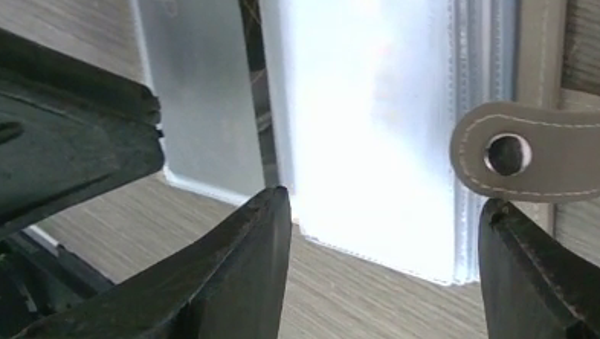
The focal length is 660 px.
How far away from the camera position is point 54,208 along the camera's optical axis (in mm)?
181

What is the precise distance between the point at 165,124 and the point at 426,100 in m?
0.112

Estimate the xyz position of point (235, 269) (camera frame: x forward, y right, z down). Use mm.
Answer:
(102, -9, 15)

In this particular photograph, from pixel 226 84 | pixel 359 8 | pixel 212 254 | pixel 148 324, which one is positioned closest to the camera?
pixel 148 324

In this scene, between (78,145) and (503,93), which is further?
(78,145)

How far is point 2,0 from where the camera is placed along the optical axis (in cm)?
30.8

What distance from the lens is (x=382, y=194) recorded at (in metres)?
0.184

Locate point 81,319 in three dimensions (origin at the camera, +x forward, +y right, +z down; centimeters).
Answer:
(8.4, -2.5, 1.8)

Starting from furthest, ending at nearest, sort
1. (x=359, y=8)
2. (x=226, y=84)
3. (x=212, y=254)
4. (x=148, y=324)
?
1. (x=226, y=84)
2. (x=359, y=8)
3. (x=212, y=254)
4. (x=148, y=324)

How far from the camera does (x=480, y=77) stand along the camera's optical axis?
152mm

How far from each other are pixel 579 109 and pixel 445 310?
87mm

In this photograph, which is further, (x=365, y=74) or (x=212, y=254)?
(x=365, y=74)

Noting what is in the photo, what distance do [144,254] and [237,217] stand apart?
0.658ft

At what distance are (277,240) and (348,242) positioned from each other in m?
0.069

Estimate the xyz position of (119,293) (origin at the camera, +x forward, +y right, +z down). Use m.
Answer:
(0.095, -0.024, 0.017)

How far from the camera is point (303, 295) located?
252mm

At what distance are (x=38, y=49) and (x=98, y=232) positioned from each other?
0.147 meters

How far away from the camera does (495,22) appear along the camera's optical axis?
14.5 centimetres

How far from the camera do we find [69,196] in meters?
0.182

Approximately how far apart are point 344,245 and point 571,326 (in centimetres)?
13.2

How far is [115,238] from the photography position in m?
0.331

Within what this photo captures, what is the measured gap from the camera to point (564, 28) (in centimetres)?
14.3

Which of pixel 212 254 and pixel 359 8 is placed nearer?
pixel 212 254
